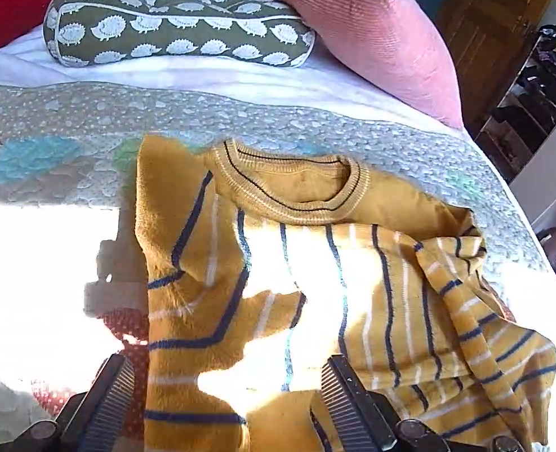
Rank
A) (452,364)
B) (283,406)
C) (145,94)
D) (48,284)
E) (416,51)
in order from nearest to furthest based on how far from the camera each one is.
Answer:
(283,406) → (48,284) → (452,364) → (145,94) → (416,51)

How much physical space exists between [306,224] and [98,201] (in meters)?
0.176

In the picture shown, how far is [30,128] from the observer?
0.277m

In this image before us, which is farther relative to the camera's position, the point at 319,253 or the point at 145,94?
the point at 145,94

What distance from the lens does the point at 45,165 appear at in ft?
0.861

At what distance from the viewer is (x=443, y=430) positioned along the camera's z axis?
21.0 centimetres

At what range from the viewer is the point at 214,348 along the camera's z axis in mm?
181

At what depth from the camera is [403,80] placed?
48.8 cm

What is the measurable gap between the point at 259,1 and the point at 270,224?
426 mm

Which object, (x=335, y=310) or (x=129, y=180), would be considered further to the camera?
(x=129, y=180)

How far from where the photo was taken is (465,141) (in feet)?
1.960

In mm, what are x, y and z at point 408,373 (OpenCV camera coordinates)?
(97, 101, 220)

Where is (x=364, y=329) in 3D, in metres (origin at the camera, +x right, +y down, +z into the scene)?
(0.063, 0.072, 0.235)

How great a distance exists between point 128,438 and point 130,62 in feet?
1.477

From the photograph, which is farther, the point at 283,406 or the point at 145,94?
the point at 145,94

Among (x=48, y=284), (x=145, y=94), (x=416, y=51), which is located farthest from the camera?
(x=416, y=51)

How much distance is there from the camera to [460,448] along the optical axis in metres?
0.063

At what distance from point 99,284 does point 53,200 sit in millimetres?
93

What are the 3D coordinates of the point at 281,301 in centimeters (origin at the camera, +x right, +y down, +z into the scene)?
(0.3, 4.9, 22.4)

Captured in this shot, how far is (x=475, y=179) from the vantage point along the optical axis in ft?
1.595

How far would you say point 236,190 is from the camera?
29.4 cm

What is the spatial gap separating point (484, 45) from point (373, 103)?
2.337m

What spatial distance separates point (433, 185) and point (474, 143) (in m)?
0.289
